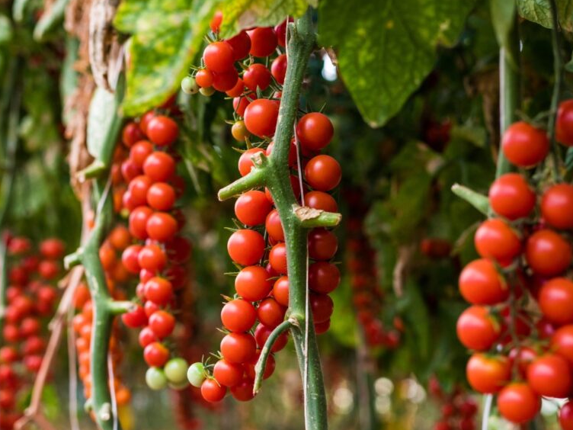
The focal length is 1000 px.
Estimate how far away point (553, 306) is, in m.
0.578
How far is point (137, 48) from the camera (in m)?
0.627
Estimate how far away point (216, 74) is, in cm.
74.9
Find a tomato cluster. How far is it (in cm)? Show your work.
Pixel: (259, 209)
Edges: (250, 398), (268, 29)
Size in the image = sqrt((268 - 250)^2 + (398 - 29)^2) = 369 px
True size ≈ 26.6 cm
Depth = focal length * true size / size in the image = 1000 * 26.6 / 369 = 72.1 cm
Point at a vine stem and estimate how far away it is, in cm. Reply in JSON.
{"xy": [300, 325], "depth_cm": 67.9}
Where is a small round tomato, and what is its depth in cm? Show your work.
Pixel: (482, 283)
Edges: (462, 269), (504, 299)
Size in the image = sqrt((504 - 462)^2 + (299 - 269)^2) = 52 px
True size ≈ 3.0 cm
Depth = focal length * true size / size in the image = 1000 * 3.0 / 52 = 57.7 cm
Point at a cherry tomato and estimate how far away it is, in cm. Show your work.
Pixel: (511, 197)
Edges: (496, 180), (528, 214)
Size in the image = sqrt((528 - 496)^2 + (214 - 180)^2) = 47 px
True size ≈ 2.8 cm
Depth = focal length * true size / size in the image = 1000 * 2.8 / 47 = 59.6 cm
